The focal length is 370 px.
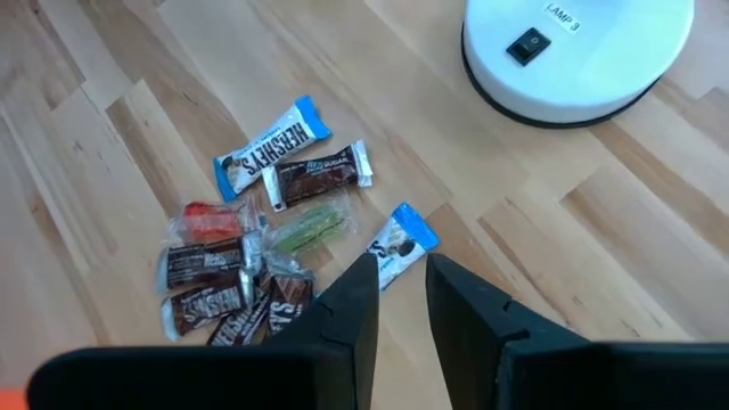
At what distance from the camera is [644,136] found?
0.224m

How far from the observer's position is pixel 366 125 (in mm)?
264

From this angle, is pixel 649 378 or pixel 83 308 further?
pixel 83 308

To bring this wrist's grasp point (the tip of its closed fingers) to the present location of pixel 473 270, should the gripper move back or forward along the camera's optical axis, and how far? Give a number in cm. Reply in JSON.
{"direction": "forward", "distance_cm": 12.3}

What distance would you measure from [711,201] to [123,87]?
43.7 centimetres

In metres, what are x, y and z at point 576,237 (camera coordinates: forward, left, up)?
(0.223, -0.124, -0.020)

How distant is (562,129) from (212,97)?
26.0 cm

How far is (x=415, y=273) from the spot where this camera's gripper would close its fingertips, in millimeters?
134

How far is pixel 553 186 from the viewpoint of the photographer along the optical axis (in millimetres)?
231

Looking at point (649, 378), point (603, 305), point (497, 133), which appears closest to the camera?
point (649, 378)

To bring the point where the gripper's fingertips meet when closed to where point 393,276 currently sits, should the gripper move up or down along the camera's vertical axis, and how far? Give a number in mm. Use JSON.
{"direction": "down", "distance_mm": 26}

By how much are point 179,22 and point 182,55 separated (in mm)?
33

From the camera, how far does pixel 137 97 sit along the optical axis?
1.025 feet

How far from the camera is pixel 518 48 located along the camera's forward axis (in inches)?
8.52

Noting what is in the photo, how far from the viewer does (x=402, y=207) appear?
9.32 inches

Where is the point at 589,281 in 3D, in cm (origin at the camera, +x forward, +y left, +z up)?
(21.7, -12.9, -4.6)

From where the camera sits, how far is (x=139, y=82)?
1.032ft

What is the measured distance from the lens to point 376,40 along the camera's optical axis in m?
0.274

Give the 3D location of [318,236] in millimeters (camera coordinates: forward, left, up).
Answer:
(247, 35, -21)

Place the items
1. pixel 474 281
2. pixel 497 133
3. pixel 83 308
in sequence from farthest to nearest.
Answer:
pixel 83 308 → pixel 497 133 → pixel 474 281

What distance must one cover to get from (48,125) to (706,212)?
0.503 metres

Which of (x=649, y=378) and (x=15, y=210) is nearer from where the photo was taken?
(x=649, y=378)

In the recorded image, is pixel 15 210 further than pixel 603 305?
Yes

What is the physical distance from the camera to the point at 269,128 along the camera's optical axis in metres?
0.268

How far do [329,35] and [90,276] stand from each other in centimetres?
26.8

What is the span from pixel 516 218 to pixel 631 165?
0.075 meters

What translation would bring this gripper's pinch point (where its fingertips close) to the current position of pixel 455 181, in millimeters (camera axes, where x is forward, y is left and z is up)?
(135, -45, 34)
